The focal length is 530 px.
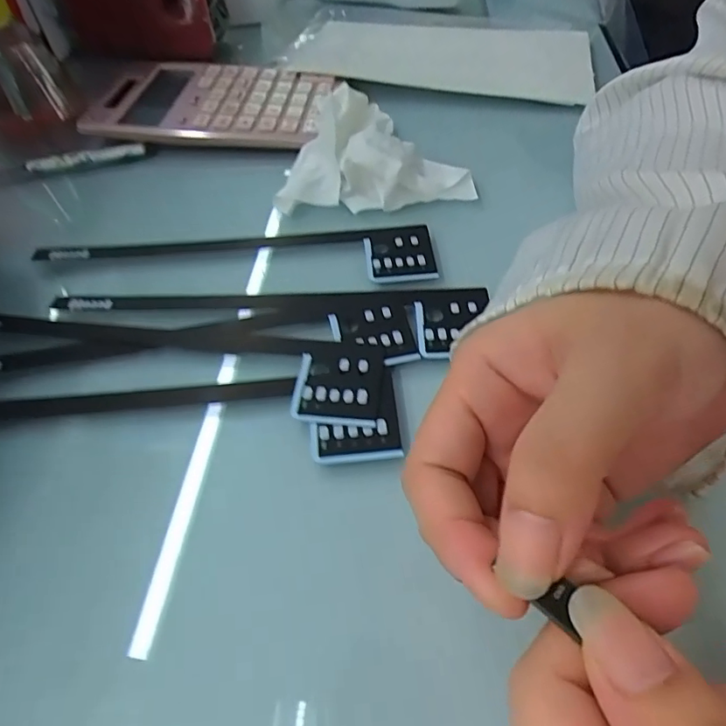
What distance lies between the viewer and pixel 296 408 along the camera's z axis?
22.7cm

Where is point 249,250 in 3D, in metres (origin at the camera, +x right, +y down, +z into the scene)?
(-0.064, -0.063, 0.297)

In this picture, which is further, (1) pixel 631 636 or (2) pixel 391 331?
(2) pixel 391 331

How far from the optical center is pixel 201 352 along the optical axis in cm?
25.5

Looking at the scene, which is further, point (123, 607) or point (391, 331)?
point (123, 607)

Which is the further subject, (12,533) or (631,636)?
(12,533)

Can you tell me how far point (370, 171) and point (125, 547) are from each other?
771 millimetres

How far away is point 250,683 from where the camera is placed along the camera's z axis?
2.472ft

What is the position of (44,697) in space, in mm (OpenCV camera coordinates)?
(-443, 465, 734)

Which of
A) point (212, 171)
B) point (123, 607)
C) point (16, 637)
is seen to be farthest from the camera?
point (123, 607)

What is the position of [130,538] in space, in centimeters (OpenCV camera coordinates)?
(-37.1, 28.0, 84.5)

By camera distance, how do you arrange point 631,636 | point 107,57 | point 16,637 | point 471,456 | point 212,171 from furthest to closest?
1. point 16,637
2. point 107,57
3. point 212,171
4. point 471,456
5. point 631,636

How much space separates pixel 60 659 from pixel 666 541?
0.898 meters

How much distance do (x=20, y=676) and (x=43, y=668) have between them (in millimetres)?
27

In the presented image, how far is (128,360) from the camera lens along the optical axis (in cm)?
25.5

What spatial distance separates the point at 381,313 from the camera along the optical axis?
10.21 inches

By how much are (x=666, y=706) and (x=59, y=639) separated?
90.2 centimetres

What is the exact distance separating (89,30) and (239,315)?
390mm

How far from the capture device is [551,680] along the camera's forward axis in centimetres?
11.0

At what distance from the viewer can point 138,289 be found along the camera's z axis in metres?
0.303

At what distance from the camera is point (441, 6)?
0.506 meters

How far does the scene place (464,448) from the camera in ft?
0.492

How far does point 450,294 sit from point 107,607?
2.660ft
